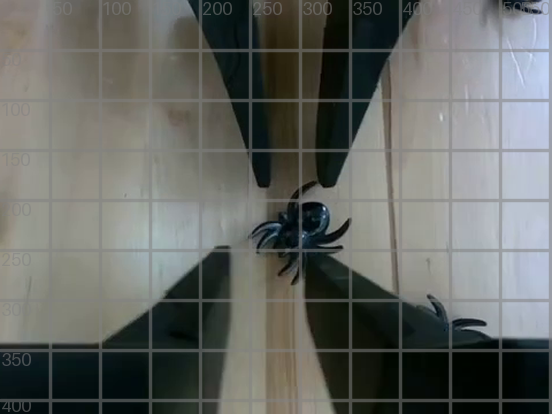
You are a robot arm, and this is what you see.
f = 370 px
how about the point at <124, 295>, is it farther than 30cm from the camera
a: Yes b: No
b
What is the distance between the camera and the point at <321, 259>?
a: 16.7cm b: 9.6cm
b
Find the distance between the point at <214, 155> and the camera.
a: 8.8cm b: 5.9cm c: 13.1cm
c
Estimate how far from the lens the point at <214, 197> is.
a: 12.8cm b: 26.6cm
a
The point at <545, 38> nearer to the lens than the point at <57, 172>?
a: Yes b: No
b
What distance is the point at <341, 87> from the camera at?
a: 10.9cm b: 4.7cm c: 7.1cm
a
